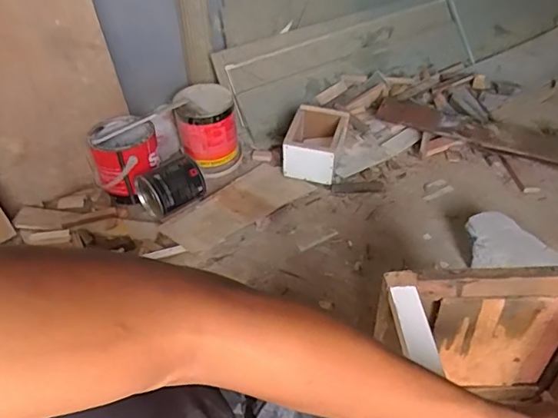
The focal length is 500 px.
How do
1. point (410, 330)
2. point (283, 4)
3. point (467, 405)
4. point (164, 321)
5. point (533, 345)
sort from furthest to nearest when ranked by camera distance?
point (283, 4), point (533, 345), point (410, 330), point (467, 405), point (164, 321)

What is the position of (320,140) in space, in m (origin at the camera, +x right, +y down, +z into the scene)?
(0.105, -0.176, 1.270)

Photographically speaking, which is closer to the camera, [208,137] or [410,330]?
[410,330]

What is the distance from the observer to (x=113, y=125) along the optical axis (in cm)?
117.9

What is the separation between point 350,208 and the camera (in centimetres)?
115.5

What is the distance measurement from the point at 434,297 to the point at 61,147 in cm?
93.3

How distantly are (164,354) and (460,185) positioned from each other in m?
1.083

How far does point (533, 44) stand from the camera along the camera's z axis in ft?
5.882

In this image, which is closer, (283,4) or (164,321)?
(164,321)

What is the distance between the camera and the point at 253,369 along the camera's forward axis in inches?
11.22

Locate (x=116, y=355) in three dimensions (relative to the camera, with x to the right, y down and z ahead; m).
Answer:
(-0.078, 0.070, 0.237)

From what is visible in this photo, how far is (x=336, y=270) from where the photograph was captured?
1.005 m

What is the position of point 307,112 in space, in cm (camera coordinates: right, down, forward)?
(7.1, -23.9, 122.9)

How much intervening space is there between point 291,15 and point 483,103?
633 millimetres

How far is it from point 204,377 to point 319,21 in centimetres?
139.0

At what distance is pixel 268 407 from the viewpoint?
2.203ft

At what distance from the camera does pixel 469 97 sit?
1490 mm

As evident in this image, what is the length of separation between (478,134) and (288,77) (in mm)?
543

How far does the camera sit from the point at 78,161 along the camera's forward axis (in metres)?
1.173

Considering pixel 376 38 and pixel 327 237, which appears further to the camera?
pixel 376 38

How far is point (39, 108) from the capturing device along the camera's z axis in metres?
1.078

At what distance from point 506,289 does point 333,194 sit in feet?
2.201

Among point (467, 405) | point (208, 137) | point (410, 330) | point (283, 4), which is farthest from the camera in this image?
point (283, 4)
